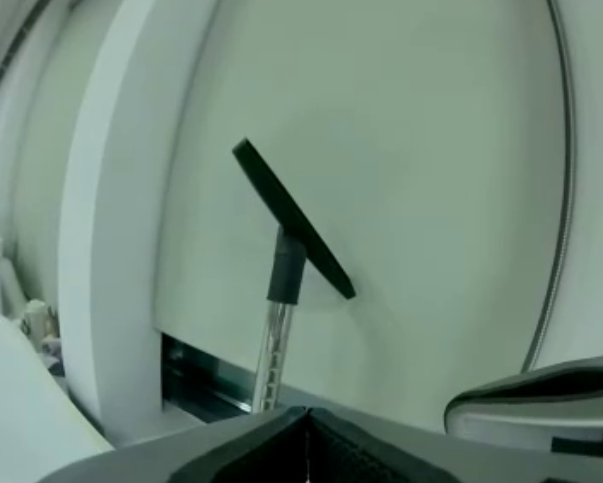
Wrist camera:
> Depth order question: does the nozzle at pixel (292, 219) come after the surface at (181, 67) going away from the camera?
nope
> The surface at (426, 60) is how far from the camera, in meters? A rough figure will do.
0.40 m
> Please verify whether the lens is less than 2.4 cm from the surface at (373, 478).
nope
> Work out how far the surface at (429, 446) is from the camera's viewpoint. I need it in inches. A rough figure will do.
2 in
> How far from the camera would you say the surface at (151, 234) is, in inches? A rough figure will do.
22 in
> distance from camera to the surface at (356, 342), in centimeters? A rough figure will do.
40 cm
